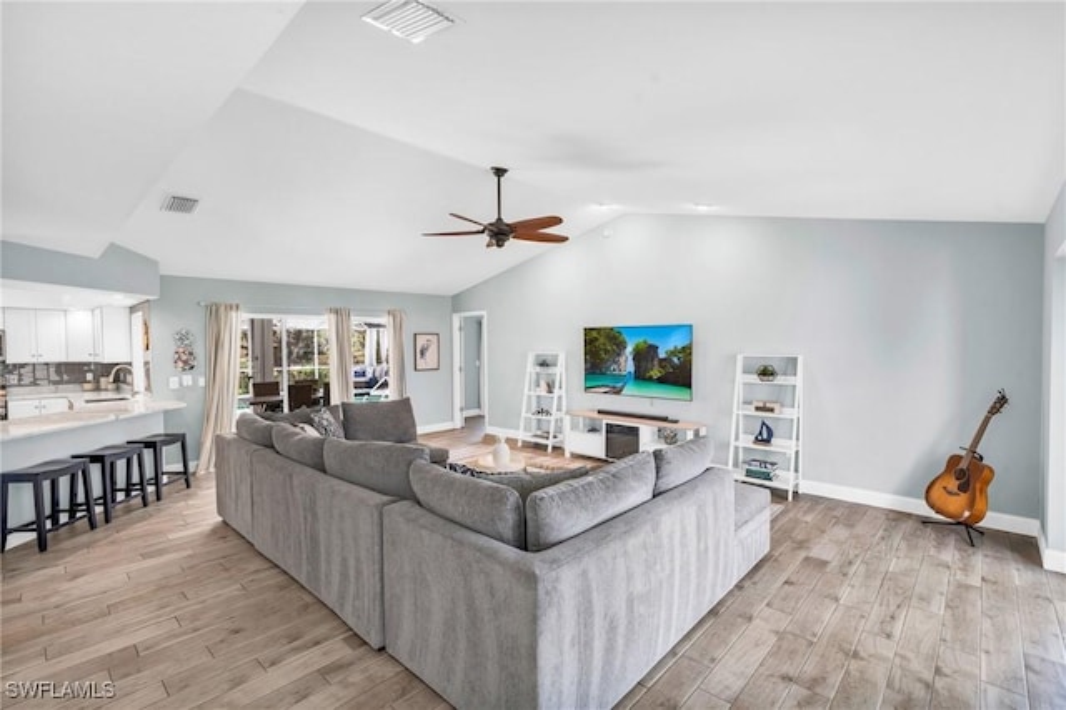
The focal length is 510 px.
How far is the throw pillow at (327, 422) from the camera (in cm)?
489.6
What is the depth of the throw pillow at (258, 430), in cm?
409.8
